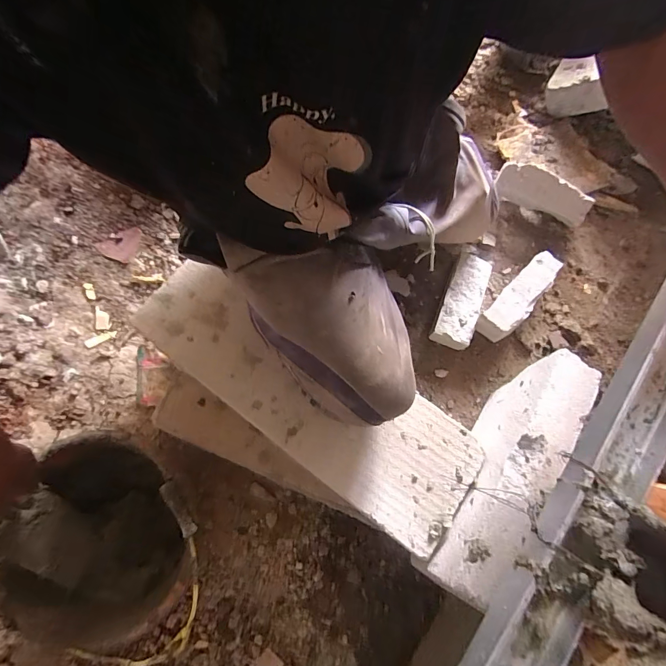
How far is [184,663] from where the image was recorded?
64.9 centimetres

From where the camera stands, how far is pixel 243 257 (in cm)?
45.1

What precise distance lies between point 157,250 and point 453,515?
2.455 ft

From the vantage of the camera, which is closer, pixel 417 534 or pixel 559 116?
pixel 417 534

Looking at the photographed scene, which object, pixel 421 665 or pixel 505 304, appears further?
pixel 505 304

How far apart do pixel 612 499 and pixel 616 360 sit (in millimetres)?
435

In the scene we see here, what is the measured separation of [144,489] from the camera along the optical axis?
0.653m

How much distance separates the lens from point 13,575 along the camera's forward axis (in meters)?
0.497

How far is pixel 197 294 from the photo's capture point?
657 mm

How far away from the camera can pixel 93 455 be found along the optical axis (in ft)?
1.978

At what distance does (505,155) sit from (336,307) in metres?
0.652

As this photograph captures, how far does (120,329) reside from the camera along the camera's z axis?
0.779 m

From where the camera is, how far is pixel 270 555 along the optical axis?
0.691 m

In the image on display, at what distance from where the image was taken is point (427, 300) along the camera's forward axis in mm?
799

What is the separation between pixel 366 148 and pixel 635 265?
0.764 metres

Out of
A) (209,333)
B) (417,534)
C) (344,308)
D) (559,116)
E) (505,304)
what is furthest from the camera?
(559,116)

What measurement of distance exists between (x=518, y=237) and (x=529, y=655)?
0.713 metres

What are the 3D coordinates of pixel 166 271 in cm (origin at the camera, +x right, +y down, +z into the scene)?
(-35.0, -12.9, 81.9)

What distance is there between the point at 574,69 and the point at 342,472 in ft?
3.107

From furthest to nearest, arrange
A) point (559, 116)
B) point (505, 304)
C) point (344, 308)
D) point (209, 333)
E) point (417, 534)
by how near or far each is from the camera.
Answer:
1. point (559, 116)
2. point (505, 304)
3. point (209, 333)
4. point (417, 534)
5. point (344, 308)

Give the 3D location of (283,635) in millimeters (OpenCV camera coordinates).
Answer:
(-84, 513, 660)

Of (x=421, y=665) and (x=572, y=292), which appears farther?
(x=572, y=292)

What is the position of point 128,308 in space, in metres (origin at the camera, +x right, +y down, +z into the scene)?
(-0.416, -0.049, 0.792)
